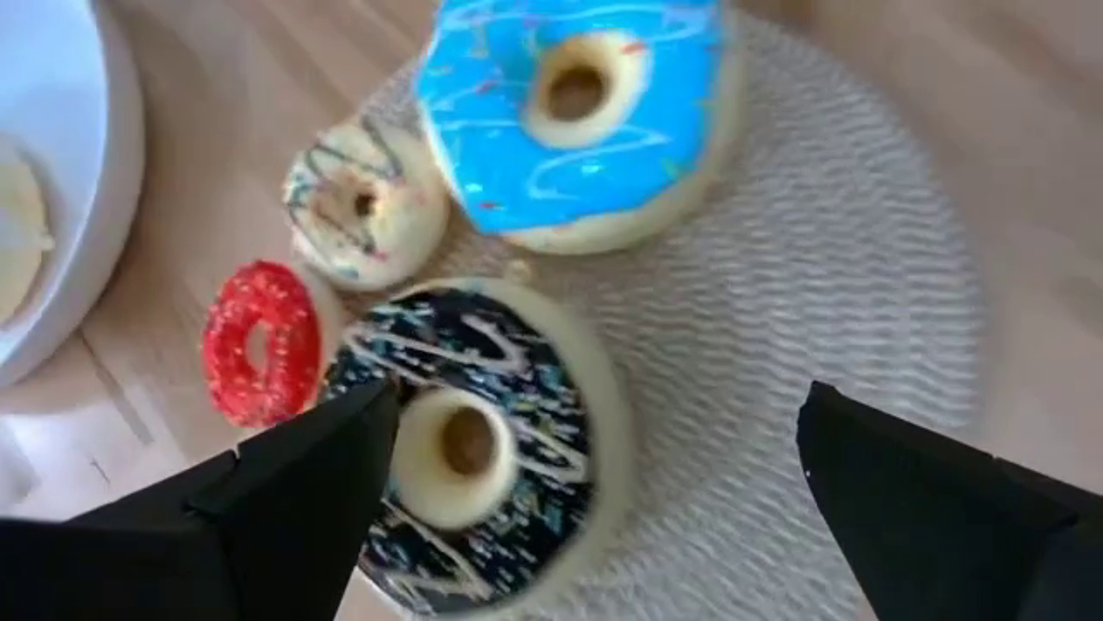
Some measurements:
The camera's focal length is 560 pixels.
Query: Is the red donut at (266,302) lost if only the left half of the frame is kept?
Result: no
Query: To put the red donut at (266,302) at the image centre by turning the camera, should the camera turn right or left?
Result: left
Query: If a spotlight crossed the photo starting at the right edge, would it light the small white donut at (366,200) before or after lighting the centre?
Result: after
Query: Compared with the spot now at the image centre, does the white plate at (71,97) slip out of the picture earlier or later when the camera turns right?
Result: earlier
